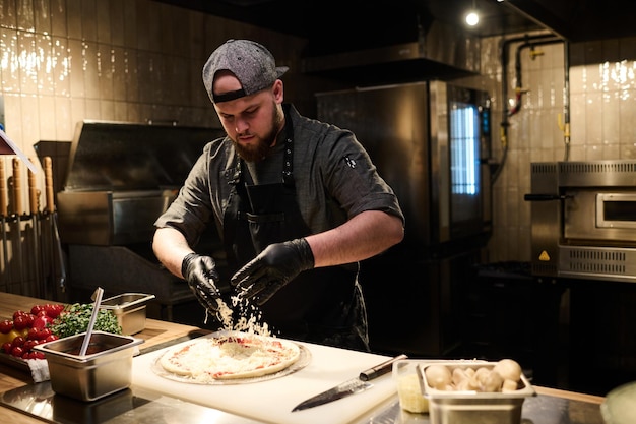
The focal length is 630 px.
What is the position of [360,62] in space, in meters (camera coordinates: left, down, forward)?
(-0.34, -1.21, 5.07)

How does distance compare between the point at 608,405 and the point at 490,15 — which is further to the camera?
the point at 490,15

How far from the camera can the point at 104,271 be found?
3.70 meters

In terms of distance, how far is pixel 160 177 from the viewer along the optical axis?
4.43 m

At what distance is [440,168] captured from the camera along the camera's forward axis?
4.54m

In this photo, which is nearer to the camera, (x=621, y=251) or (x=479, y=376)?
(x=479, y=376)

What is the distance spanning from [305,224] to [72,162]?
2.20 meters

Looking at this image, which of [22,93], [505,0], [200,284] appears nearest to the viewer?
[200,284]

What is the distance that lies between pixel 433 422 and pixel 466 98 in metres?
4.04

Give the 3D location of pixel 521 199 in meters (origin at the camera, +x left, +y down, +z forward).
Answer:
(-1.69, -0.10, 5.21)

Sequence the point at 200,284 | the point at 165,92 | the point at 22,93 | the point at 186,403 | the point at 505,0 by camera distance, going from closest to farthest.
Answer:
the point at 186,403, the point at 200,284, the point at 505,0, the point at 22,93, the point at 165,92

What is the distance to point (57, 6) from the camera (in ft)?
12.6

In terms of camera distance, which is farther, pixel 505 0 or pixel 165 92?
pixel 165 92

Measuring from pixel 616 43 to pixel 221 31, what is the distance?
2.99m

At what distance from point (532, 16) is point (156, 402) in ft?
9.73

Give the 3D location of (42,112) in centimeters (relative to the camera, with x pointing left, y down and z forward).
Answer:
(167, -60, 379)

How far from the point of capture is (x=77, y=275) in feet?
12.7

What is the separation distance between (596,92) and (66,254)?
155 inches

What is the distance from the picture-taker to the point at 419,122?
4.54 meters

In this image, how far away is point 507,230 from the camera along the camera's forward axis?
5.31 m

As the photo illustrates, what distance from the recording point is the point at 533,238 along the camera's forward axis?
3.81 metres

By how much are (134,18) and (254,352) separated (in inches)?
129

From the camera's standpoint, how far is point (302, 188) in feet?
7.08
